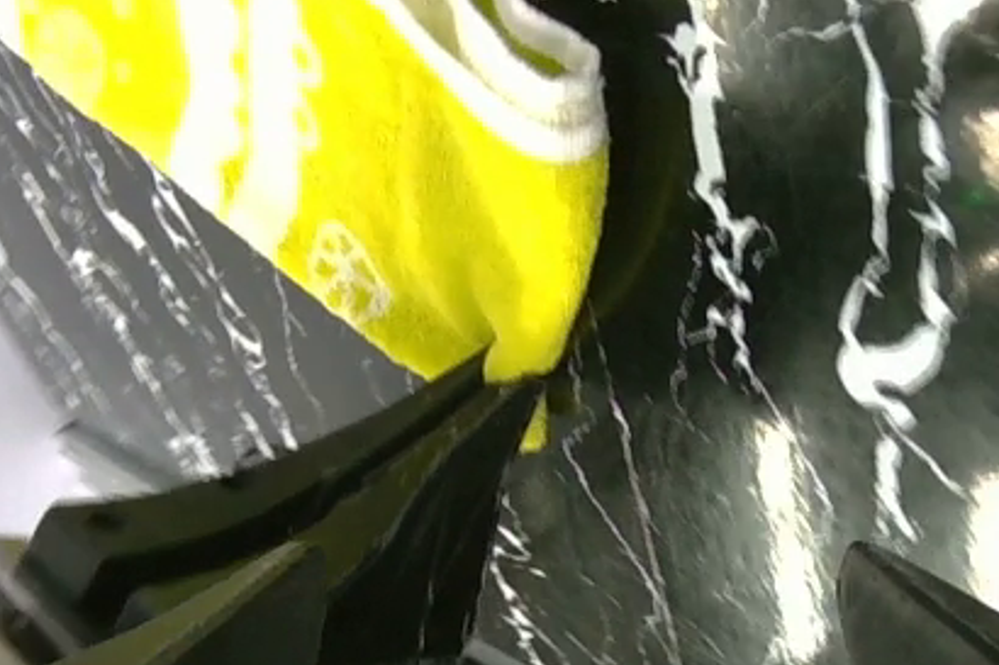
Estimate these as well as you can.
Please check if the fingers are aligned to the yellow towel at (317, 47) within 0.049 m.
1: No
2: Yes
1
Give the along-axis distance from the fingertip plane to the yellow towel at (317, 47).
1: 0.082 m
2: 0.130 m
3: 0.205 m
2
